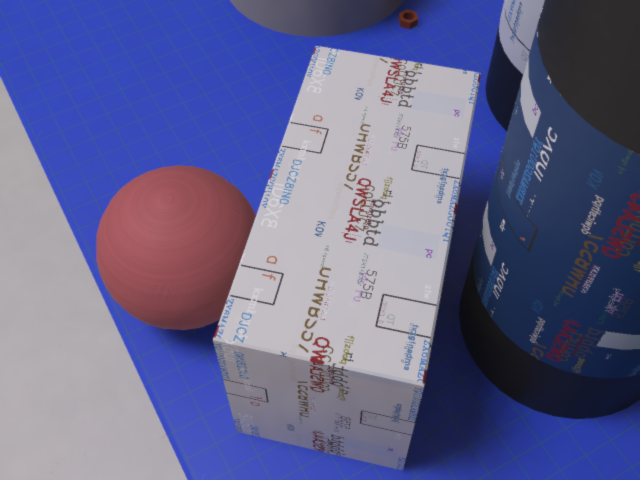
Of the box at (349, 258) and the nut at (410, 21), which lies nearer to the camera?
the box
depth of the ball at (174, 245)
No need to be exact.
about 294 mm
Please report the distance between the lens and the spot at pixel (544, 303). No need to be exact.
about 265 mm
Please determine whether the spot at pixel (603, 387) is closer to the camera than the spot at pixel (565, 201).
no
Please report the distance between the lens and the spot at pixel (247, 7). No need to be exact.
about 445 mm
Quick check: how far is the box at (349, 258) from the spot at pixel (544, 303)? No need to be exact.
about 66 mm
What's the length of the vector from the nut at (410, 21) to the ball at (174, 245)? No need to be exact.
about 218 mm
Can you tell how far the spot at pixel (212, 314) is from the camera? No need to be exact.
about 312 mm
